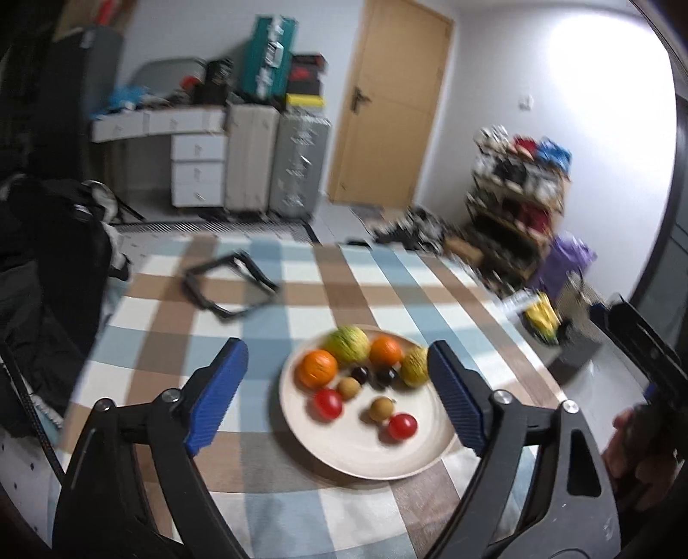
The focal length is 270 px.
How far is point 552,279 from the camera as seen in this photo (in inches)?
46.88

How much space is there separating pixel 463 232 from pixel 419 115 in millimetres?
1482

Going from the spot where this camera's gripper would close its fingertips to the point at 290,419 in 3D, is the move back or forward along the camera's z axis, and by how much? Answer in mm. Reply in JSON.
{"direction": "forward", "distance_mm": 114}

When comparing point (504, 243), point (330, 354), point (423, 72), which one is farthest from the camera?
point (423, 72)

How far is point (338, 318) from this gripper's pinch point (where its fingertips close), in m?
0.32

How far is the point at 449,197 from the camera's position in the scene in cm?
254.2

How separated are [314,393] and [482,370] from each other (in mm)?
293

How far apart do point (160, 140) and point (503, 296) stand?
319.4cm

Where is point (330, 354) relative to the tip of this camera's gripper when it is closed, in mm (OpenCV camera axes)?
(-8, 68, 184)

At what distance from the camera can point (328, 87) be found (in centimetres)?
212.4

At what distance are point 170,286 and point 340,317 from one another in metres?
0.32

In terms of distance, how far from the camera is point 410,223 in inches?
99.34

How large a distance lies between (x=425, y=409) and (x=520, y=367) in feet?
0.84

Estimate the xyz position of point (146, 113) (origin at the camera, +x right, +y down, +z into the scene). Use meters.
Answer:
(-1.394, -1.143, 1.300)

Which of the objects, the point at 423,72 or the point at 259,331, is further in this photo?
the point at 423,72

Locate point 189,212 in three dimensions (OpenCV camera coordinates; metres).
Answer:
(-1.223, -0.477, 1.924)

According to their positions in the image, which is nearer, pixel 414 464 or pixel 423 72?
pixel 414 464

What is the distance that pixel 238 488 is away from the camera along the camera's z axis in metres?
0.18

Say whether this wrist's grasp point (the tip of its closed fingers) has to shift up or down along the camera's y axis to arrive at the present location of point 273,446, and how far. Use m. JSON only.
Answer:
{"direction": "down", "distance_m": 0.157}

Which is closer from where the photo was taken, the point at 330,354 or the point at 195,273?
the point at 330,354

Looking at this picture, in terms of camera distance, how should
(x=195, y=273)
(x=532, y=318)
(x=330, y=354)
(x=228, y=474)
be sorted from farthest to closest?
(x=532, y=318)
(x=195, y=273)
(x=330, y=354)
(x=228, y=474)

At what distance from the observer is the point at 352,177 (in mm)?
2713

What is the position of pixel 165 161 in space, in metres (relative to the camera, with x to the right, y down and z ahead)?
(-1.647, -1.039, 2.002)

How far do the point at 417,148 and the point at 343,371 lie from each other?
2935 mm

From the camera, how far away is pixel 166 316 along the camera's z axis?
357 millimetres

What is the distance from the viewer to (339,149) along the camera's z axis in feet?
8.21

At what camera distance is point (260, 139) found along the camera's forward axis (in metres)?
1.69
